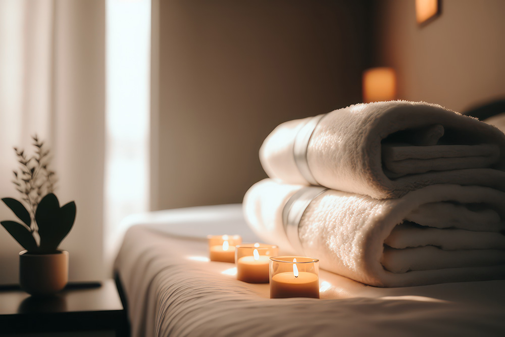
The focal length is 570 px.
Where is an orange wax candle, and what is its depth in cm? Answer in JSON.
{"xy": [294, 277], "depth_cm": 74.2}
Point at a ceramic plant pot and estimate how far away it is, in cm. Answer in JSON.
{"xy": [43, 272], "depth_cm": 112.6}
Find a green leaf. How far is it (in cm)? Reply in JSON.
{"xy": [47, 221], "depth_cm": 112.4}
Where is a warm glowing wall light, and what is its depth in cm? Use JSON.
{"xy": [379, 84], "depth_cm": 224.3}
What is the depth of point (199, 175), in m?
2.315
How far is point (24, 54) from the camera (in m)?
2.061
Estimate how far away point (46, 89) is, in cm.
208.1
